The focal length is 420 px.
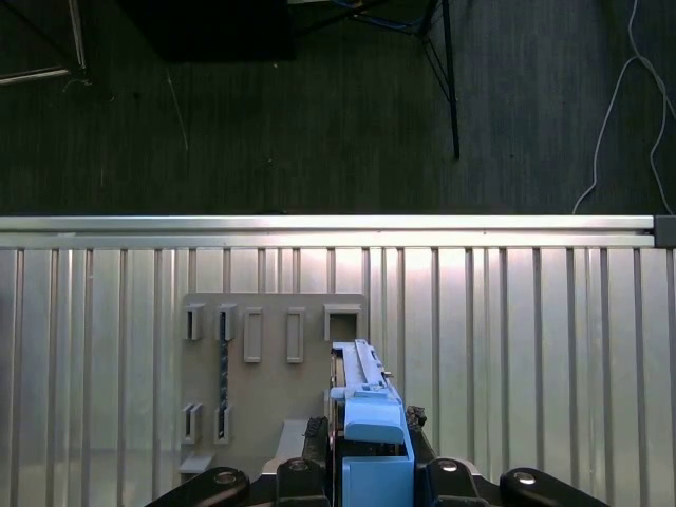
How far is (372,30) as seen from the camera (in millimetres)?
1309

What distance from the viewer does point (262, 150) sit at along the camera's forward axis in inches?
50.48

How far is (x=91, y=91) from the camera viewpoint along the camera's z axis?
1.303 metres

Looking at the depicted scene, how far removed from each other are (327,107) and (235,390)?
1.033m

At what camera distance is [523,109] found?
1.304 m

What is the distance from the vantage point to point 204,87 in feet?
4.251

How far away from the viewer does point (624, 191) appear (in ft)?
4.244

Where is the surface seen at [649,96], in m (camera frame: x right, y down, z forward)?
(0.993, -0.516, 1.319)

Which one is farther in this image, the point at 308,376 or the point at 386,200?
the point at 386,200

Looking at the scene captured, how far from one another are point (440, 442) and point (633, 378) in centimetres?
23.3

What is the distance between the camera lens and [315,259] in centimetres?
47.8

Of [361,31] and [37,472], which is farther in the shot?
[361,31]

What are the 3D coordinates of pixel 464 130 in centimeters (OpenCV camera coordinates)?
(39.2, -39.8, 129.6)

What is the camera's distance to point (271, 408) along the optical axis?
46.2 centimetres

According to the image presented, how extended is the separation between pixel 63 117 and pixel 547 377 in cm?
149.3

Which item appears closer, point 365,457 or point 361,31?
point 365,457

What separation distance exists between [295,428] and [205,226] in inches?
9.63
